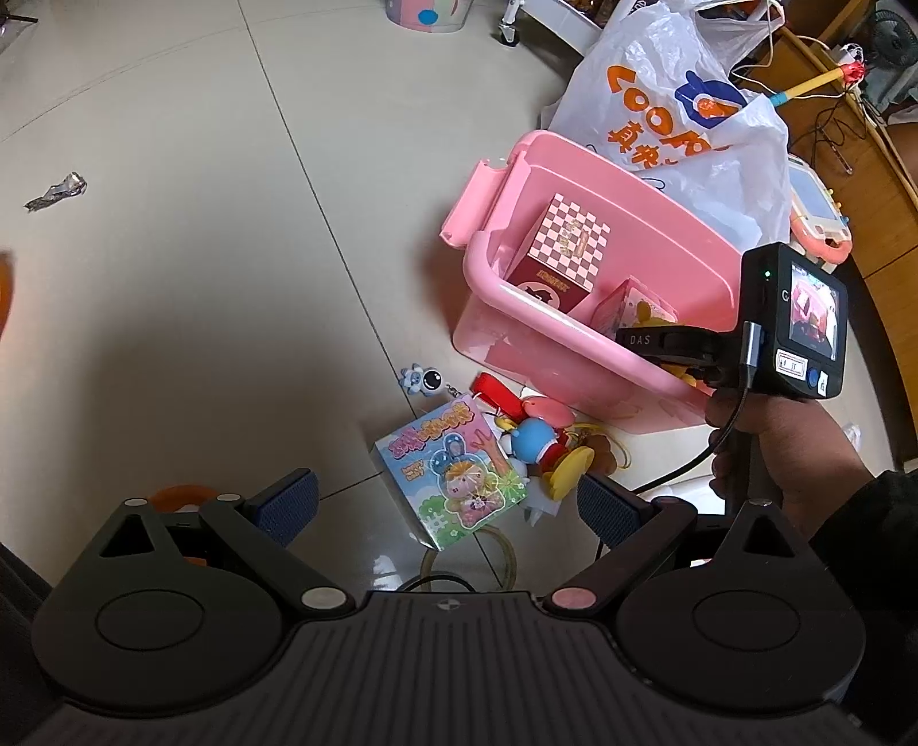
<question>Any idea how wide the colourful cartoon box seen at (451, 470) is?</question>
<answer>8.0 cm</answer>
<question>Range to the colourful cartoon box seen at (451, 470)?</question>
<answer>29.8 cm</answer>
